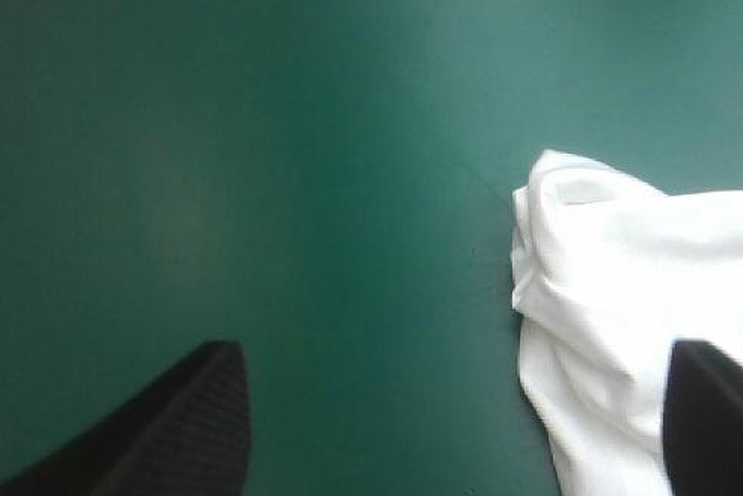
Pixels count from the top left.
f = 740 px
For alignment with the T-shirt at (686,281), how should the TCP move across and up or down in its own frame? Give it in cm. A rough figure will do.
13 to the right and 12 down

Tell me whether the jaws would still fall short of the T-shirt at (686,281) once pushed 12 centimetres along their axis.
Yep.

